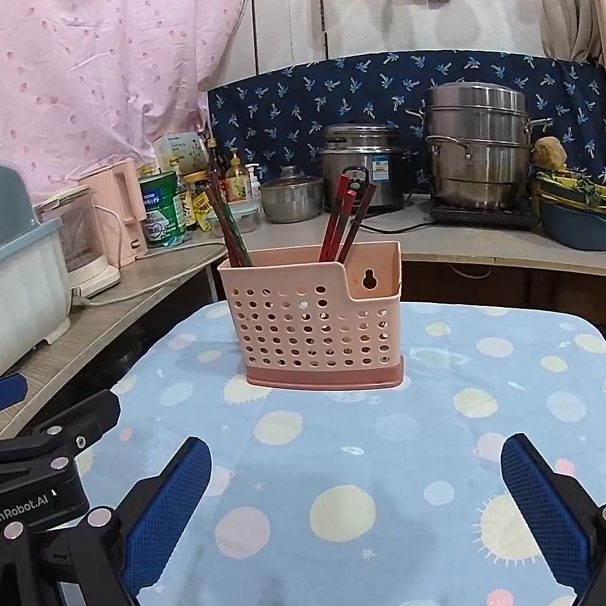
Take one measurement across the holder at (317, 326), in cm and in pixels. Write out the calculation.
Actual size ≈ 16.2 cm
Opposite edges: (308, 246), (316, 390)
Size in the image = √((316 − 308)² + (390 − 246)²) = 144 px
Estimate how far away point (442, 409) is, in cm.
35.7
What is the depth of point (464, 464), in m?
0.295
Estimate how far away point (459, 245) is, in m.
0.720
